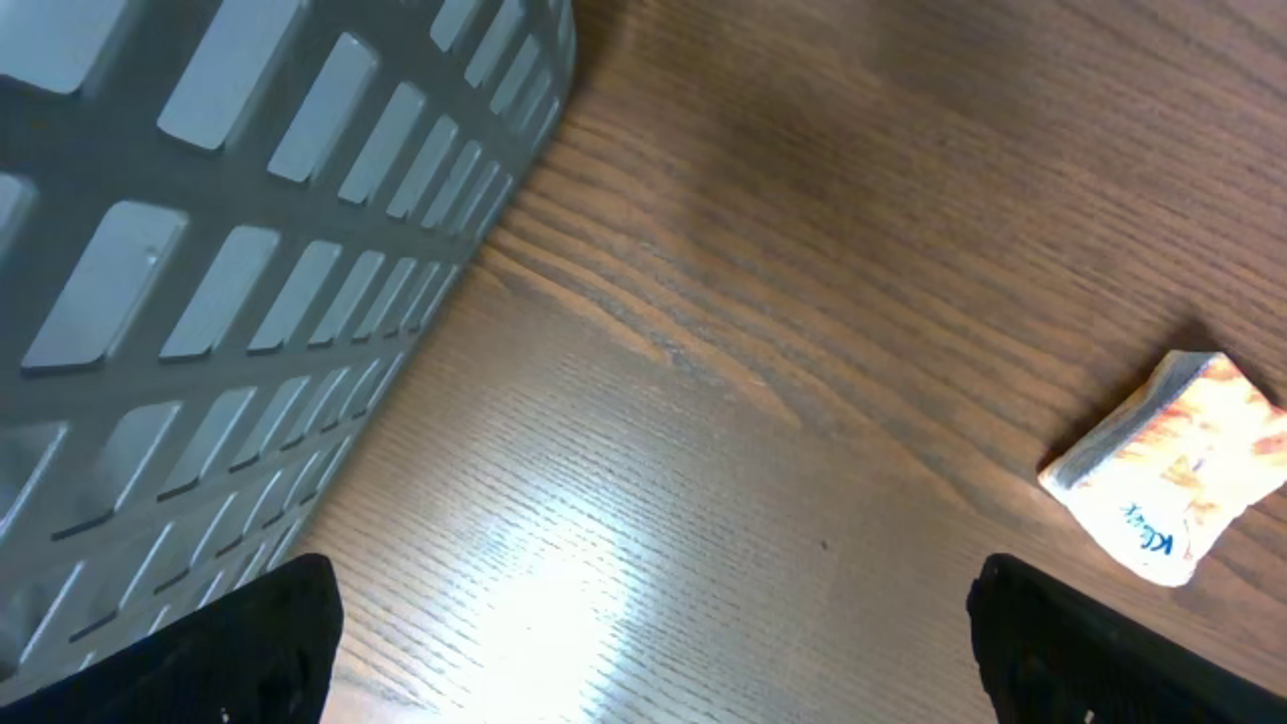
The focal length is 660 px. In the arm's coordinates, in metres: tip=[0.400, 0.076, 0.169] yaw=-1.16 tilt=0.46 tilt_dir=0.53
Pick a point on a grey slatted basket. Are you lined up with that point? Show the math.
Grey slatted basket: pixel (270, 149)
Spot straight below the gripper: (672, 442)
Error right in the picture ~ -0.069 m
Error up in the picture ~ 0.070 m
Picture right, in the arm's axes = (cos(yaw), sin(yaw)) = (cos(-1.16), sin(-1.16)) = (0.399, -0.917)
Picture up, in the arm's axes = (-sin(yaw), cos(yaw)) = (0.917, 0.399)
Move = error right * picture right + error up * picture up = -0.069 * (0.399, -0.917) + 0.070 * (0.917, 0.399) = (0.037, 0.091) m
Target = tip + move = (0.400, 0.076) + (0.037, 0.091) = (0.437, 0.167) m
Length of the move = sqrt(0.037**2 + 0.091**2) = 0.098 m
Lined up (within 0.02 m)? 0.098 >= 0.02, so no
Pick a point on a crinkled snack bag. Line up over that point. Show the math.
Crinkled snack bag: pixel (1155, 481)
Spot straight below the gripper: (672, 442)
Error right in the picture ~ 0.174 m
Error up in the picture ~ -0.007 m
Picture right, in the arm's axes = (cos(yaw), sin(yaw)) = (cos(-1.16), sin(-1.16)) = (0.399, -0.917)
Picture up, in the arm's axes = (-sin(yaw), cos(yaw)) = (0.917, 0.399)
Move = error right * picture right + error up * picture up = 0.174 * (0.399, -0.917) + (-0.007) * (0.917, 0.399) = (0.063, -0.162) m
Target = tip + move = (0.400, 0.076) + (0.063, -0.162) = (0.463, -0.086) m
Length of the move = sqrt(0.063**2 + (-0.162)**2) = 0.174 m
Lined up to begin with (within 0.02 m)? 0.174 >= 0.02, so no
